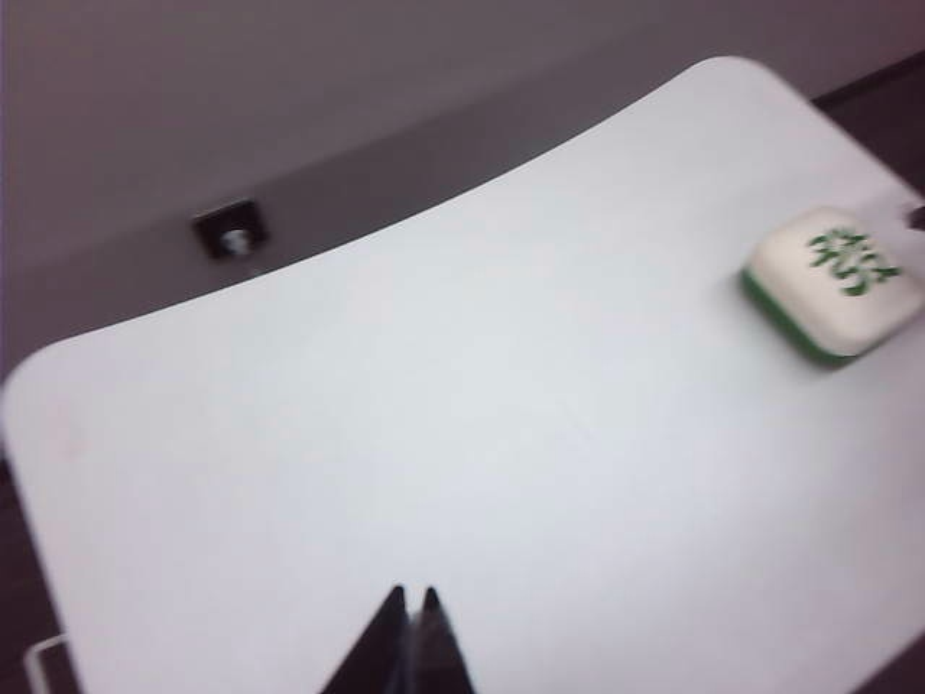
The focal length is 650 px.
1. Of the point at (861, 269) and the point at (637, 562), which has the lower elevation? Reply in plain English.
Of the point at (861, 269) and the point at (637, 562), the point at (637, 562) is lower.
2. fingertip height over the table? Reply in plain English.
The tool tip's height over the table is 32.6 centimetres.
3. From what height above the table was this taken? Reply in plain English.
The lens's height over the table is 42.8 centimetres.
